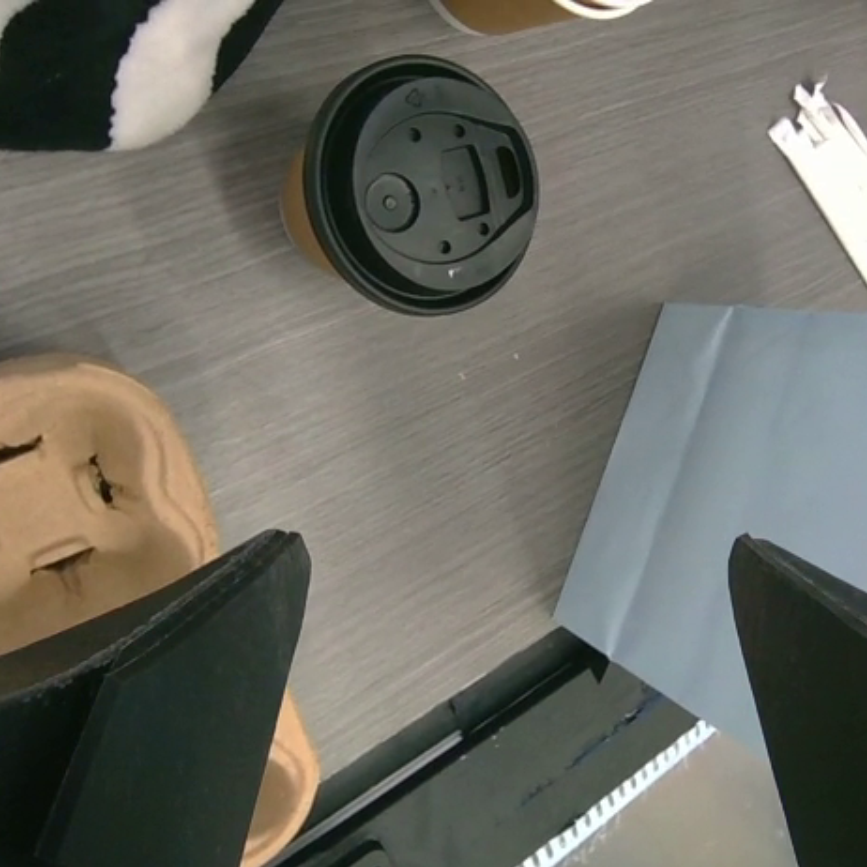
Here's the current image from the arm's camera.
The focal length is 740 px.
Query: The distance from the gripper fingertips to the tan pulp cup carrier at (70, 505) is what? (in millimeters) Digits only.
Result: 204
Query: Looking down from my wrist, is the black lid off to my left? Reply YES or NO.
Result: YES
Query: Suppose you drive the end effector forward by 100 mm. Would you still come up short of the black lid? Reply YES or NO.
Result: YES
